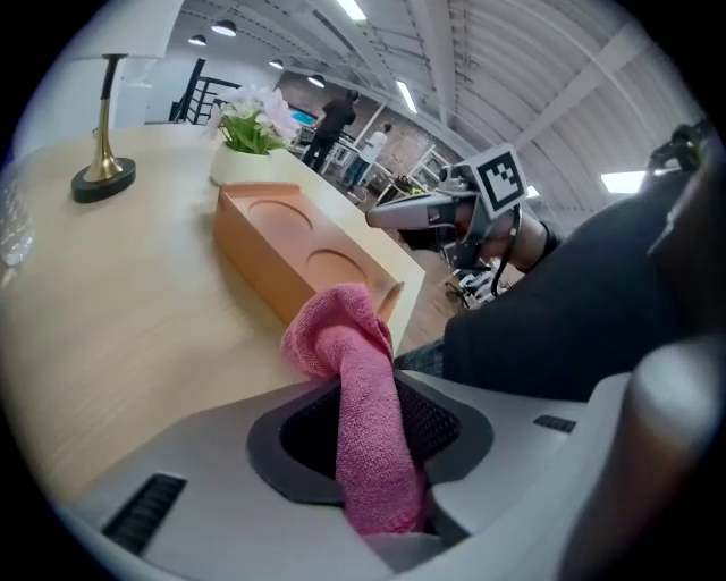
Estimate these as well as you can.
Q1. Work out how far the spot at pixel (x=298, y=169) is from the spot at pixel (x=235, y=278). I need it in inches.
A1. around 21.5 in

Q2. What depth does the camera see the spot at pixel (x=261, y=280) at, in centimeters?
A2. around 18.0 cm

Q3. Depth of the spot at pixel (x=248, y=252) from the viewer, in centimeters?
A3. around 17.0 cm

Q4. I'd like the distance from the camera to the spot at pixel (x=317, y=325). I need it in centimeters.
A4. around 10.3 cm

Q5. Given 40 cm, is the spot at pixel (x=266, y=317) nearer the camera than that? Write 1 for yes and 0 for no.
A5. 1

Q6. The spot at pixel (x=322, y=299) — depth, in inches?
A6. around 4.1 in

